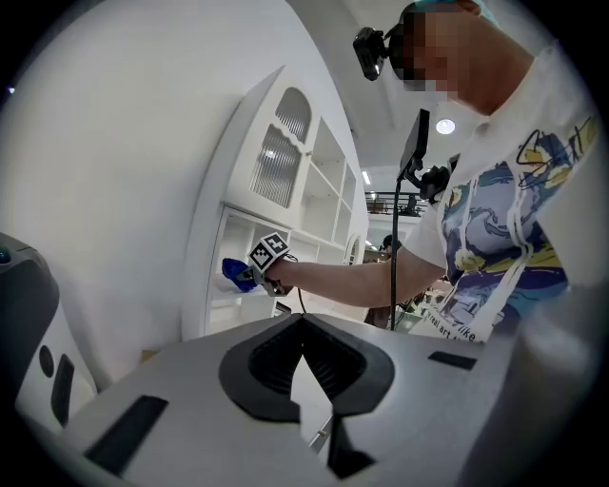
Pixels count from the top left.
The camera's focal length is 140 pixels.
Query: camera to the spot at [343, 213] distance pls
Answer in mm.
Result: 1123 mm.
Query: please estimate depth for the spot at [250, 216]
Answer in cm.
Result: 40.8 cm.
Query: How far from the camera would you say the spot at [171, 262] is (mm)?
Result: 415 mm.
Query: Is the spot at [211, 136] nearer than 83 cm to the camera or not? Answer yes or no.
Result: Yes.
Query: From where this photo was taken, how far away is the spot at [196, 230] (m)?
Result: 0.407 m.
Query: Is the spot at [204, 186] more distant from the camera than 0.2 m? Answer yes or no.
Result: Yes.
